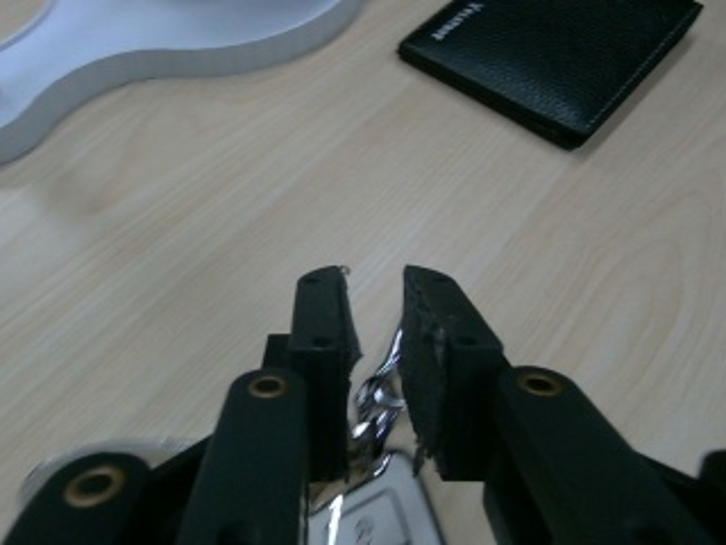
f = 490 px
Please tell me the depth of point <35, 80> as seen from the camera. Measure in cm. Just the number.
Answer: 20.6
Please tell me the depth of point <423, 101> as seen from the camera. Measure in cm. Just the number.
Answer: 22.7
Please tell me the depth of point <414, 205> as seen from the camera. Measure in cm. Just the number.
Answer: 19.5
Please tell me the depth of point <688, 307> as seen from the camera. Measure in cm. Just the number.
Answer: 17.5
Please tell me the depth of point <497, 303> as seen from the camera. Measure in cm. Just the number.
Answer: 17.4
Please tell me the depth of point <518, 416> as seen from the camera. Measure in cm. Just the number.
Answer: 6.7
